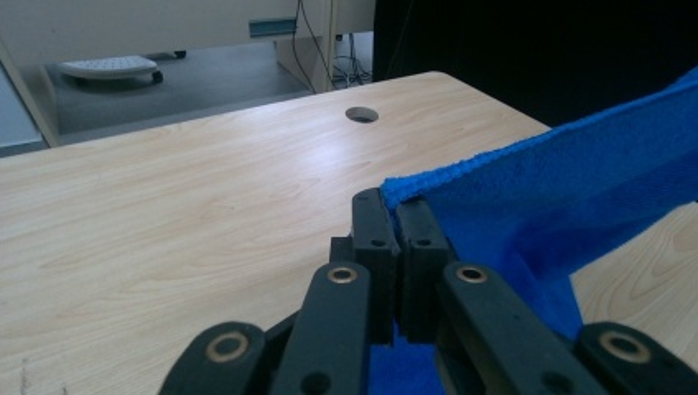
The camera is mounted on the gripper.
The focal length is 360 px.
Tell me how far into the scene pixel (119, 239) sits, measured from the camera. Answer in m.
0.312 m

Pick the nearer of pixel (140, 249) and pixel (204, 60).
Pixel (140, 249)

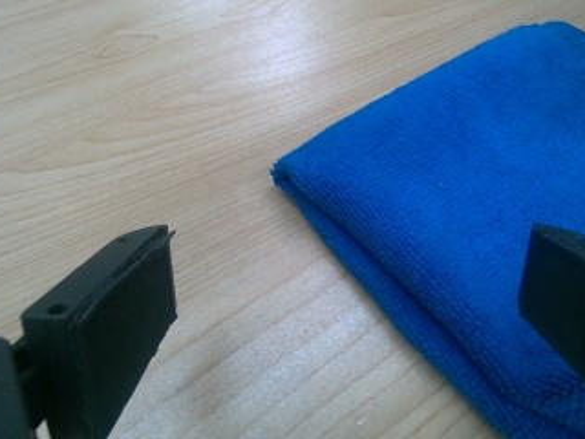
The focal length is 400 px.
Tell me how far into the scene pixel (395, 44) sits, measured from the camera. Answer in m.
0.210 m

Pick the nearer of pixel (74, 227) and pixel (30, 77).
Pixel (74, 227)

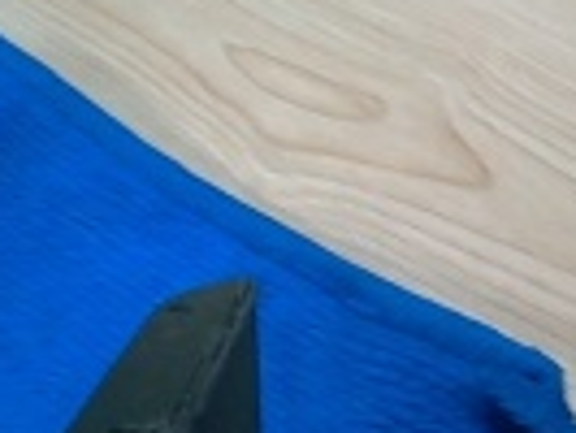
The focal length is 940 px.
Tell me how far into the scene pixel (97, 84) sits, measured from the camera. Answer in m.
0.196 m

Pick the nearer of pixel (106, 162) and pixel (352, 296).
Pixel (352, 296)

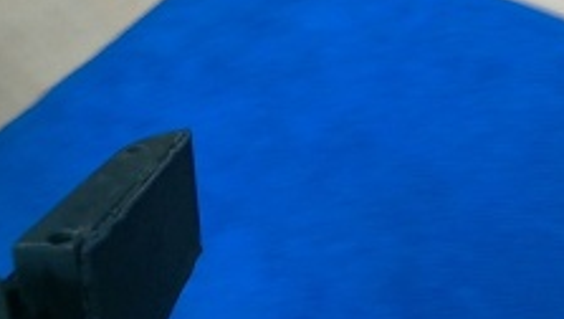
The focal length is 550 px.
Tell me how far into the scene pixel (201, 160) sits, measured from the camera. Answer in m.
0.219 m

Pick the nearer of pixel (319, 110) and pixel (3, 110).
Pixel (319, 110)

